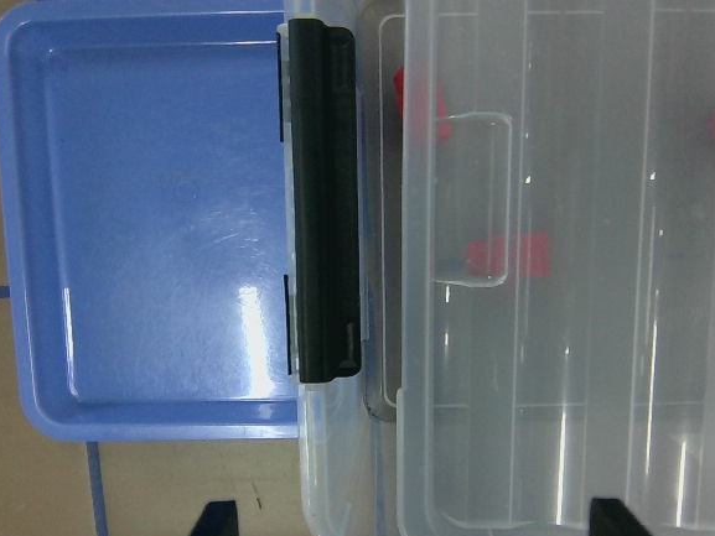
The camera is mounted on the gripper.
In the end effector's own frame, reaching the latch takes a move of 3.6 centimeters left, 9.4 centimeters up and 13.7 centimeters forward.
